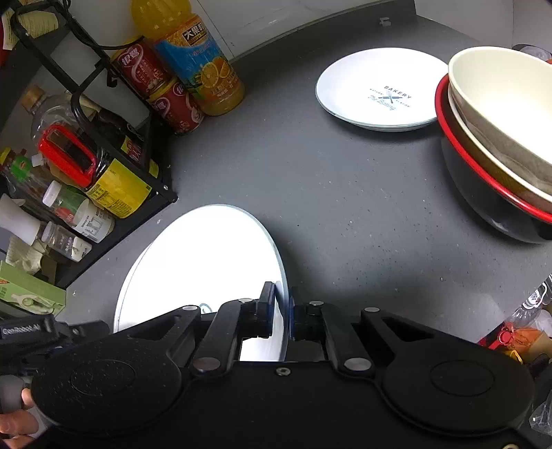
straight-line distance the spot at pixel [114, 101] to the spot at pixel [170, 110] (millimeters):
118
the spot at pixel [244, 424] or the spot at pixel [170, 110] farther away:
spot at pixel [170, 110]
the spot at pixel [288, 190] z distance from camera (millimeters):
255
